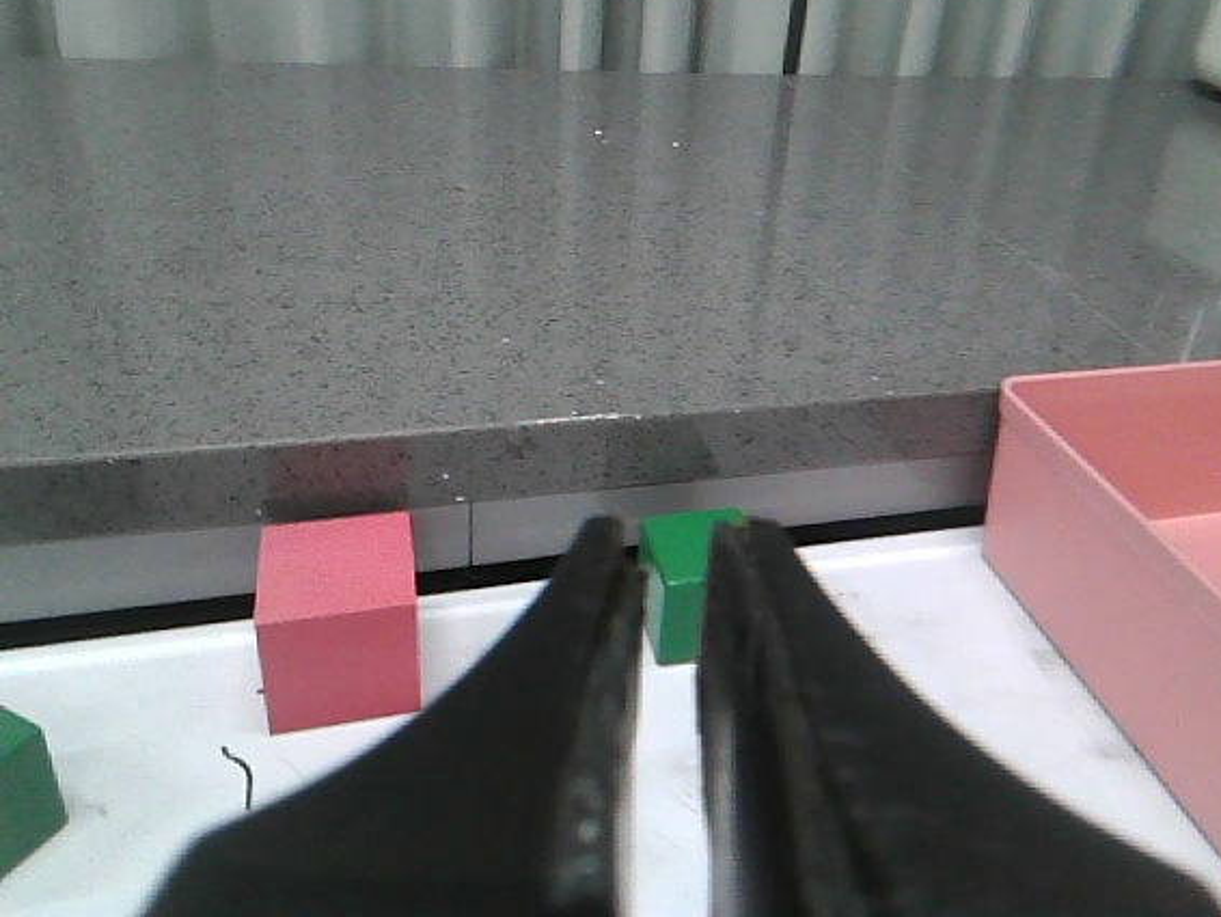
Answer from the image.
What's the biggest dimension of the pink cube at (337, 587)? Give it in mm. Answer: 81mm
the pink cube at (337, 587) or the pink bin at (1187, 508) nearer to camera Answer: The pink cube
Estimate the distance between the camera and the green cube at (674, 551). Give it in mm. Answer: 474mm
